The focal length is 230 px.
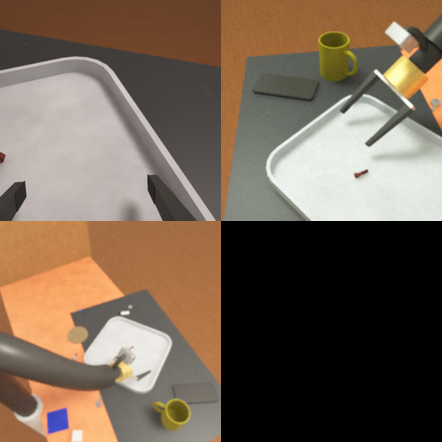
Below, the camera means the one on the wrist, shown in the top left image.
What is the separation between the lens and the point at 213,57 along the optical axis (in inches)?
66.97

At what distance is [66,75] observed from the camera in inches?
11.49

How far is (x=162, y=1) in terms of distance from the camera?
2.43 metres

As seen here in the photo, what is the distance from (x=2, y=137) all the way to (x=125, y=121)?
0.12 m

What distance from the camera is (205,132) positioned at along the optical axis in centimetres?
23.6

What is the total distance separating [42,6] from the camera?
230.4cm

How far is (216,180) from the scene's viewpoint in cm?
19.9

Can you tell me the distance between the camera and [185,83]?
0.953 feet

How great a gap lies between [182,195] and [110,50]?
232mm

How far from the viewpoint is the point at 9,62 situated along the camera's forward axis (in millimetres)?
314

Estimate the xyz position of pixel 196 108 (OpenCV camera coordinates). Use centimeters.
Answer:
(9.7, -0.3, 26.0)

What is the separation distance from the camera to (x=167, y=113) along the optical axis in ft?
0.83

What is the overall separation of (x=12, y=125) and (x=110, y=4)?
7.889 feet

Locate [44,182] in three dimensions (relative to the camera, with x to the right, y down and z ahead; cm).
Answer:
(-5.5, 6.0, 19.0)

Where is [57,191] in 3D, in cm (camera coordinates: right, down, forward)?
(-4.3, 6.6, 18.5)

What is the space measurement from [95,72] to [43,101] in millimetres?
76
